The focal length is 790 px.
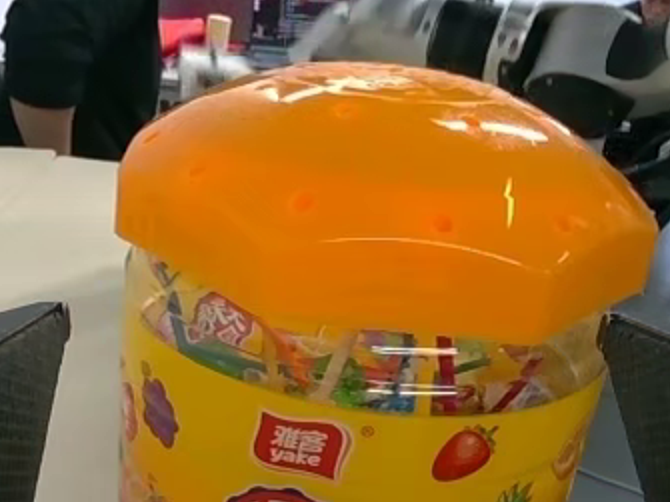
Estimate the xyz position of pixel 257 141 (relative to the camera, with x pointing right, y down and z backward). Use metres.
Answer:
(-0.017, -0.024, -0.173)

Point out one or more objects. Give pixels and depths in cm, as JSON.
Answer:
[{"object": "domed orange lid", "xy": [383, 179], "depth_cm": 15.9}]

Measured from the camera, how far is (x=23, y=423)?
82 millimetres

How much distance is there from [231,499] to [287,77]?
0.341ft

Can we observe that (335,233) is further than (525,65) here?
No

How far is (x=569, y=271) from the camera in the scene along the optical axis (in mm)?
155

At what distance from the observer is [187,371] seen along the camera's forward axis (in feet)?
0.568

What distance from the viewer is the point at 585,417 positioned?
188 mm

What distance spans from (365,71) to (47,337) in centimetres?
13.2

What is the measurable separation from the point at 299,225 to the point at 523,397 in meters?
0.060

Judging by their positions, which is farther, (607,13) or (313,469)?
(607,13)

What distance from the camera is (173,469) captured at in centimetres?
18.4

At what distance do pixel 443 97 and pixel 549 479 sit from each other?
9.3 cm

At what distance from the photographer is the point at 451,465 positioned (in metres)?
0.165

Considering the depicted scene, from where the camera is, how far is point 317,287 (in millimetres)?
154

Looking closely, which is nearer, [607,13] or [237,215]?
[237,215]

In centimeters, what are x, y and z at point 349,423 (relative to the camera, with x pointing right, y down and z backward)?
(0.3, 3.5, -16.1)

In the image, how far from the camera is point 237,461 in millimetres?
171
